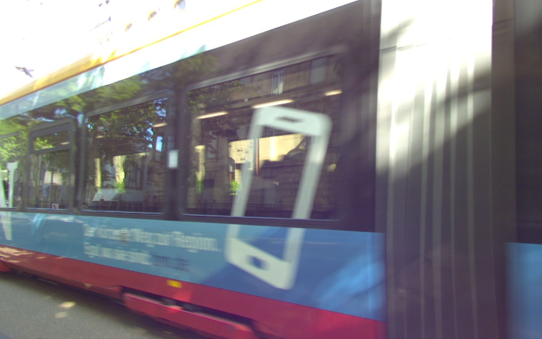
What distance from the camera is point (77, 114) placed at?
539cm

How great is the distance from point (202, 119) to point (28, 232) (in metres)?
3.18

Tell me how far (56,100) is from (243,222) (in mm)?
4210

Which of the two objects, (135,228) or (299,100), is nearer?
(135,228)

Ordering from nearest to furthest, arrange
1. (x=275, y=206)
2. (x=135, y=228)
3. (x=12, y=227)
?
(x=275, y=206) → (x=135, y=228) → (x=12, y=227)

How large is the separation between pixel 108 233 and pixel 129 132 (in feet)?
3.78

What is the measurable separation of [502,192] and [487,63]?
2.37 feet

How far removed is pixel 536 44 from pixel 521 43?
8 centimetres

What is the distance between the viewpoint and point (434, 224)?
237 centimetres

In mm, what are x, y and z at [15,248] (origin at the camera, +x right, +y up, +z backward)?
(-4126, -1240, -6667)

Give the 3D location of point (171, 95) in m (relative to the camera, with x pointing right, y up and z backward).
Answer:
(-1.03, 0.75, -4.33)

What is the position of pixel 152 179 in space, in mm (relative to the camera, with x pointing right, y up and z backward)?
(-1896, -162, -6637)

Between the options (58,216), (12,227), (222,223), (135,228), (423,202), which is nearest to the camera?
(423,202)

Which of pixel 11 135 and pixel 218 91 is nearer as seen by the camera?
pixel 218 91

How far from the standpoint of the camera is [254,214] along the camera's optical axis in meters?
3.29

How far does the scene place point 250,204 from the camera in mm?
3364

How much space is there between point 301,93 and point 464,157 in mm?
3154

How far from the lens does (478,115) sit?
7.48 ft

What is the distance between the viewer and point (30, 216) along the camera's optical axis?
6188mm

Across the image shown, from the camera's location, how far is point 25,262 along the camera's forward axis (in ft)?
20.8

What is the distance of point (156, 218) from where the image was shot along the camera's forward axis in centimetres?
414

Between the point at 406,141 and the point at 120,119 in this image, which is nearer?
the point at 406,141

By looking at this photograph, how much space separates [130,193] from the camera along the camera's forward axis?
4.84 meters
